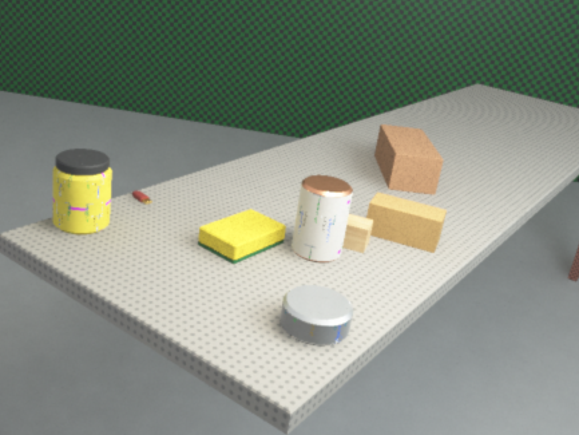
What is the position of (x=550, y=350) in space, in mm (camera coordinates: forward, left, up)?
(2105, -798, -405)

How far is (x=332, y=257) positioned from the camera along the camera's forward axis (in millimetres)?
968

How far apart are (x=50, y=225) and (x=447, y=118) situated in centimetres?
121.9

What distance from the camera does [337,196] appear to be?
92.5 cm

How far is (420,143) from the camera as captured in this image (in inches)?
52.36

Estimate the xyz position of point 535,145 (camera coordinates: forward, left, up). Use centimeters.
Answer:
(171.3, -62.2, 18.3)

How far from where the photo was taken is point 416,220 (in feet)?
3.416

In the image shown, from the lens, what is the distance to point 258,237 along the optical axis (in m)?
0.951

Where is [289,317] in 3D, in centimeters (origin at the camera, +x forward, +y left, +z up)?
(78.1, 0.0, -11.6)

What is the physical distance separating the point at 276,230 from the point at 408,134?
51.6 centimetres

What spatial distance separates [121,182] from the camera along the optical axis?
2816 mm

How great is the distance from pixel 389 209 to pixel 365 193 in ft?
0.649

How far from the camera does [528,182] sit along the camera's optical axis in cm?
143.2

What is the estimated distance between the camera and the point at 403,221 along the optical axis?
3.444 ft

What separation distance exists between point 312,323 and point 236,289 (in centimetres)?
14.2

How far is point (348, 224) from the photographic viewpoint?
1007 mm

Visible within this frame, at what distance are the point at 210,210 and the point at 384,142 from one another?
0.452 meters
